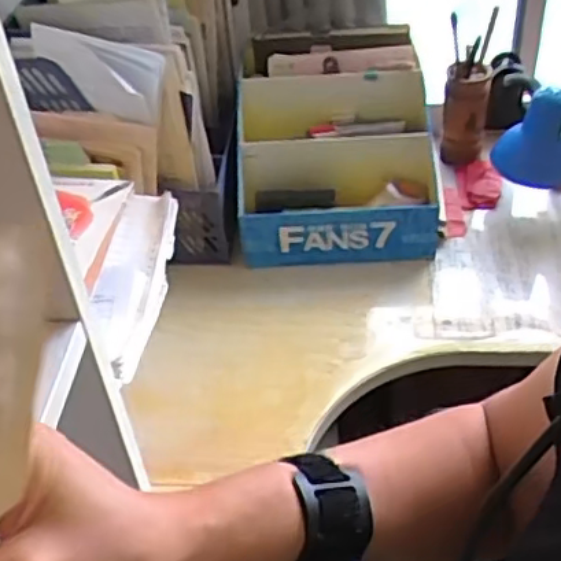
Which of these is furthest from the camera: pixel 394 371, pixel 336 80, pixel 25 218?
pixel 336 80

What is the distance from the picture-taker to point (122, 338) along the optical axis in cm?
68.9

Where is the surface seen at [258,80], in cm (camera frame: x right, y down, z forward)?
(-3.1, -28.7, 109.0)

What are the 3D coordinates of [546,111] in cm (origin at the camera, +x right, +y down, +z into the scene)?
(37.0, -23.5, 105.4)

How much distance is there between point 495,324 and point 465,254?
14.0 cm

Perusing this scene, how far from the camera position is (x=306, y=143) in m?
1.066

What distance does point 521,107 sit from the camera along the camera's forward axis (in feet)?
4.080

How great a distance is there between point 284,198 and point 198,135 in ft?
0.479

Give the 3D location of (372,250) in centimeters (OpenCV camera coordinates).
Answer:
(12.7, -4.2, 105.8)

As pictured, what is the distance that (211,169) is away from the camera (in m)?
1.006

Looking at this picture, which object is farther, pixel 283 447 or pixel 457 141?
pixel 457 141

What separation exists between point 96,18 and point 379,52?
40.1 cm

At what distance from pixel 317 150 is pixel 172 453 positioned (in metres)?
0.469

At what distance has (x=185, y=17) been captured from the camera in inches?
40.62

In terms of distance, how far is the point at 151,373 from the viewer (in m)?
0.924

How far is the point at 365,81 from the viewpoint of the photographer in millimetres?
1100

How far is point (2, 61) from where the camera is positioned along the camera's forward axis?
1.154 feet

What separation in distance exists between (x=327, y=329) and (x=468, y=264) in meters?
0.241

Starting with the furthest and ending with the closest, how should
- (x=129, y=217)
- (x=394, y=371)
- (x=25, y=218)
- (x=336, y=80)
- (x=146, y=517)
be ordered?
(x=336, y=80) > (x=394, y=371) > (x=129, y=217) > (x=25, y=218) > (x=146, y=517)

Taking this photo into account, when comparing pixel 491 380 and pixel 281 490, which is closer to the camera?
pixel 281 490

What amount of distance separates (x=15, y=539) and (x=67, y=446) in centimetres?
3.8

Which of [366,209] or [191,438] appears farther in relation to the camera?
[366,209]

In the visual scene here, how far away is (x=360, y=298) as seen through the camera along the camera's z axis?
40.86 inches
